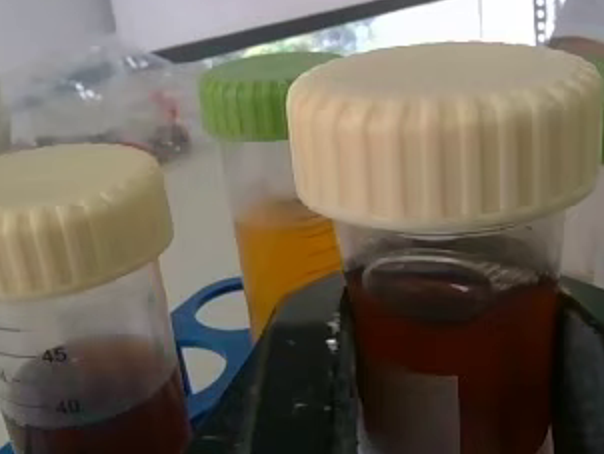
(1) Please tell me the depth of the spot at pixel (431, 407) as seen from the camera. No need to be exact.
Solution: 85 millimeters
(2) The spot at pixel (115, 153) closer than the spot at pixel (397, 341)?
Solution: no
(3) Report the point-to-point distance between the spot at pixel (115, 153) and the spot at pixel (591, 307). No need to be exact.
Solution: 78 millimeters
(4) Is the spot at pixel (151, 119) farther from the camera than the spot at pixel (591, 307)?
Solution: yes
